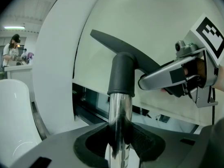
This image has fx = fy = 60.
### Does the neck socket at 124,73 measure wider than 2.7 inches across?
no

### How far back from the lens is the wand at 120,124 (inches)? Tell me briefly.
In camera coordinates, the wand at 120,124 has a depth of 3.1 inches.

### Distance of the neck socket at 124,73 from the lens (inches)? Tell me briefly.
From the viewpoint of this photo, the neck socket at 124,73 is 3.4 inches away.

